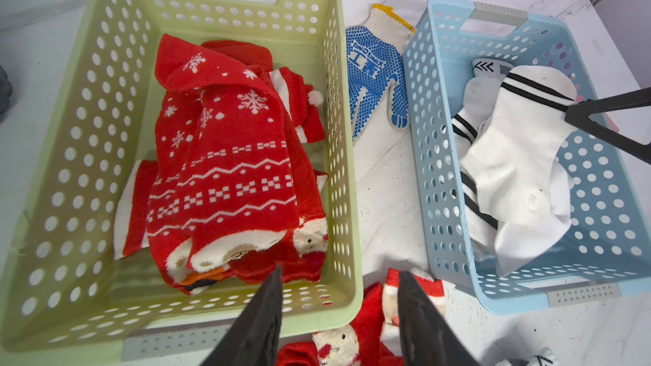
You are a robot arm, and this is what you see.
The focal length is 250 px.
If you convert top-origin pixel y to y-up coordinates using y' = height - y, which has the smaller y', the white sock at <508, 161> or the glove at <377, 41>? Answer in JSON.
=> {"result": "the white sock"}
Which way would a fan aimed from the glove at the white sock at <508, 161> push the air, right or left as seen by the camera? Answer in JSON.
=> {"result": "right"}
Suppose the white sock at <508, 161> is dragged straight away from the glove. Which way does it move in the camera's view, left or right? Answer in JSON.
=> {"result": "right"}
With pixel rows counted downward from the top edge, which has the smaller row number, the white sock at <508, 161> or the glove? Answer in JSON.
=> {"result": "the glove"}
Would the centre of the photo get closer to the green basket at <78, 299> if the green basket at <78, 299> were nudged slightly leftward? Answer in JSON.
=> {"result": "no"}
